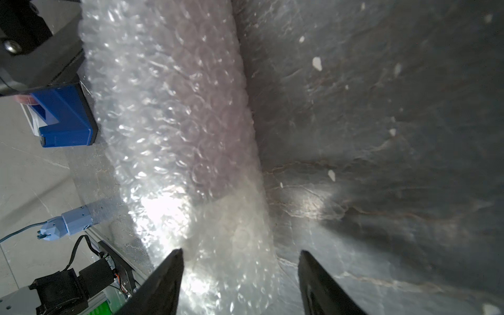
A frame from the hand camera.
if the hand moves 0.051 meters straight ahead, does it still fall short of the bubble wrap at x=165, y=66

Nope.

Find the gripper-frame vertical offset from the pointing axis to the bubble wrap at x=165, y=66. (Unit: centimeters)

8.7 centimeters up.

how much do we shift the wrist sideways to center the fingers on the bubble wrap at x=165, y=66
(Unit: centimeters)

3.7 centimeters left.

